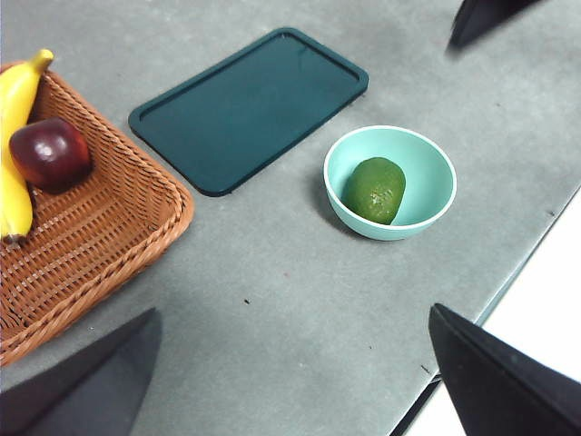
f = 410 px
How broad is the avocado? Round it. Write numbers in words.
Answer:
five centimetres
Say which is nearer to the lens: the dark round fruit or the flat dark tray.
Answer:
the dark round fruit
If I'm looking through this camera, how far away is the banana? Round it. Write numbers in words.
Answer:
forty centimetres
